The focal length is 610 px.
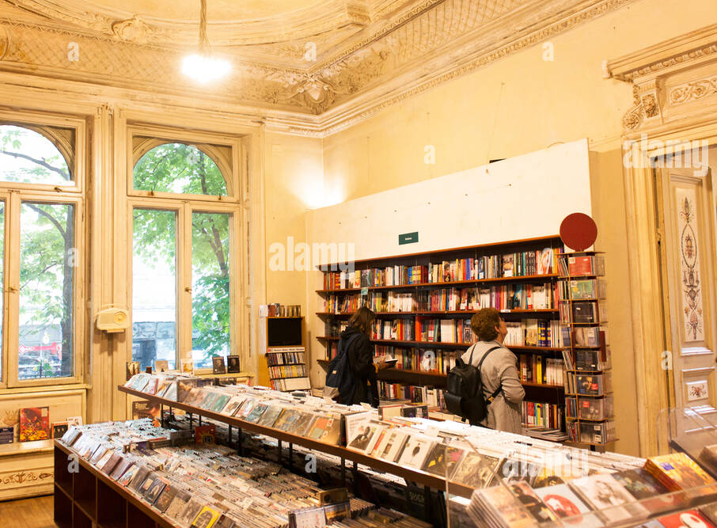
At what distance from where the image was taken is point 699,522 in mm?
1669

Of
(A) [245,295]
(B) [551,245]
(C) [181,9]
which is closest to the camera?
(B) [551,245]

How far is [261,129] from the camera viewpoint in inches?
324

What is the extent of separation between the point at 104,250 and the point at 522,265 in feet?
15.3

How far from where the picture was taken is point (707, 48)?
4.59m

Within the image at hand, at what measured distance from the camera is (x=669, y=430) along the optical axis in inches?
88.1

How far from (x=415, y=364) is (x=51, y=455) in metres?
3.95

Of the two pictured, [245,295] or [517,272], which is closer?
[517,272]

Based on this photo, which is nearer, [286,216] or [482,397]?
[482,397]

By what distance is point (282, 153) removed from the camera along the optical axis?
841 cm

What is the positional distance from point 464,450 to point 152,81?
6609 mm

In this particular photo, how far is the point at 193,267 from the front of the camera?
307 inches

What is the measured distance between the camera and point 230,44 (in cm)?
712

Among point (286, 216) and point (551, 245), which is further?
point (286, 216)

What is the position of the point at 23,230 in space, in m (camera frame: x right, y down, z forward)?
(-3.85, -0.38, 6.76)

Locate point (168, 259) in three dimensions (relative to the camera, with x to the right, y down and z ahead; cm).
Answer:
(-243, -6, 764)

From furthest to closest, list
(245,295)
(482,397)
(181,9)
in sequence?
(245,295) → (181,9) → (482,397)

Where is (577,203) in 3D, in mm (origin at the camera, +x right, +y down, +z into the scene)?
(1712, -473, 4995)

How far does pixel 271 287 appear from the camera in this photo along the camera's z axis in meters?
8.04

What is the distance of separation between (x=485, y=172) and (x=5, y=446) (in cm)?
556

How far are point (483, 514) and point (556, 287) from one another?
12.7ft

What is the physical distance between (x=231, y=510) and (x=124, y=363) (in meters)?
4.85

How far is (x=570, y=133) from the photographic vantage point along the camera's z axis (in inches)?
217
